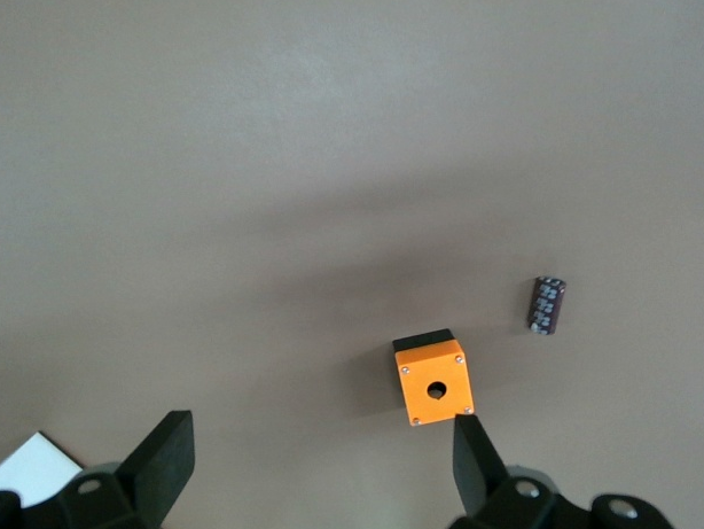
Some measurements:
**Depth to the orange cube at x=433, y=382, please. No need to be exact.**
0.50 m.

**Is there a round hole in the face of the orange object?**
Yes, there is a round dark hole in its orange face.

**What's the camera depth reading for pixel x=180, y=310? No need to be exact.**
0.52 m.

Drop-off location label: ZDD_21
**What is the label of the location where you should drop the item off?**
The drop-off location label is ZDD_21.

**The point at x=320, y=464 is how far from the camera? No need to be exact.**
0.58 m.

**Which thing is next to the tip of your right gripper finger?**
The orange and black block

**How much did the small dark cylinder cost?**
Can't tell from the photo

